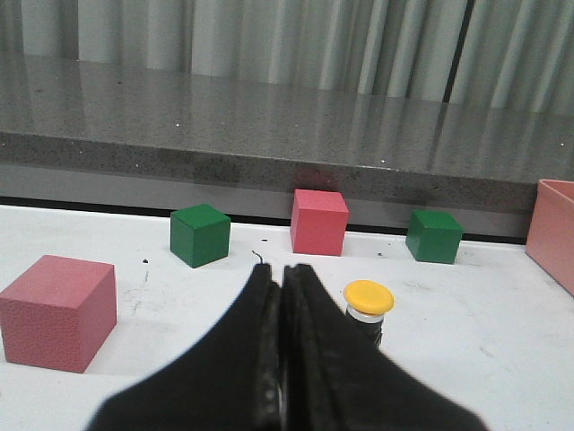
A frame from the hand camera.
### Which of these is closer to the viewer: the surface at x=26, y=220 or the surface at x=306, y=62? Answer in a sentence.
The surface at x=26, y=220 sits closer.

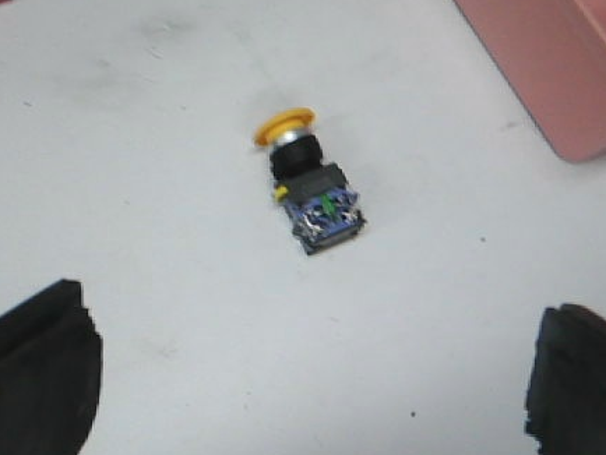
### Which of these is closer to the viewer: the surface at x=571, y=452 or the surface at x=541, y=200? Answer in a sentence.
The surface at x=571, y=452 sits closer.

